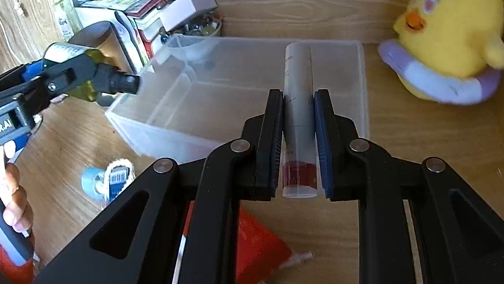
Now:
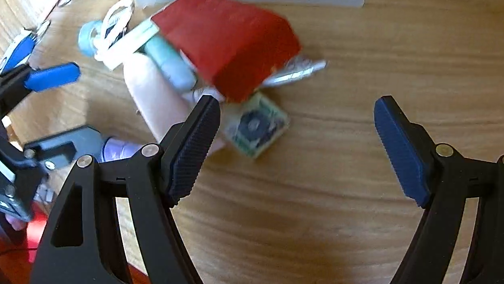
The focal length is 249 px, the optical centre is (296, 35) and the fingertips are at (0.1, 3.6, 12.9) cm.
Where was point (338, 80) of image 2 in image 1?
[323, 265]
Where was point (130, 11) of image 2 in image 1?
[132, 172]
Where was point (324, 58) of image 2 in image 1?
[311, 249]
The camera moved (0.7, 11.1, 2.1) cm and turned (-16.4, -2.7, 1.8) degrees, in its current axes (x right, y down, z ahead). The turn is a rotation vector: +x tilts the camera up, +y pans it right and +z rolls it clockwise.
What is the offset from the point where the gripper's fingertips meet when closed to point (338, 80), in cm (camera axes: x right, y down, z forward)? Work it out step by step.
In image 1: (323, 265)
Lens distortion: too large to triangulate
Estimated depth ~ 16.3 cm
Right of the camera = (x - centre x) * depth / focal length = (338 - 296) * 16.3 / 249 = 2.7 cm
Down from the camera = (y - centre y) * depth / focal length = (80 - 35) * 16.3 / 249 = 2.9 cm
Offset = (right, down, depth) - fingertips = (2.7, 2.9, 16.3) - (0.1, 3.6, 12.9) = (2.6, -0.7, 3.4) cm
If I closed now, would that point be between the fingertips? no
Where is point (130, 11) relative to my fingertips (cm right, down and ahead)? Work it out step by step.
In image 1: (132, 172)
Lens distortion: too large to triangulate
Estimated depth ~ 19.4 cm
Right of the camera ~ -15.4 cm
Down from the camera ~ -2.2 cm
Offset = (right, down, depth) - fingertips = (-15.4, -2.2, 19.4) - (0.1, 3.6, 12.9) = (-15.5, -5.8, 6.5) cm
If I closed now, would that point be between the fingertips? no
